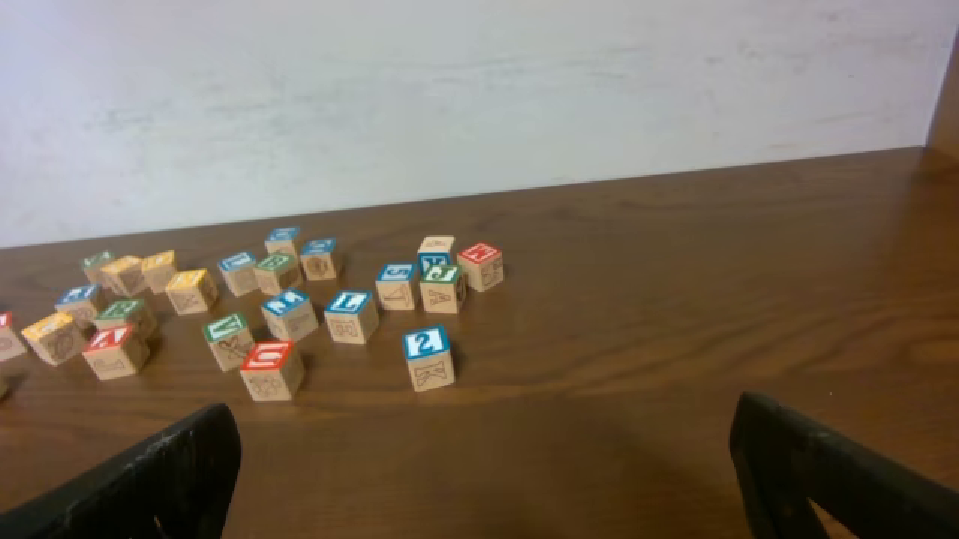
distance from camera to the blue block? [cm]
32.7 centimeters
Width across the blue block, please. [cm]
3.0 centimeters
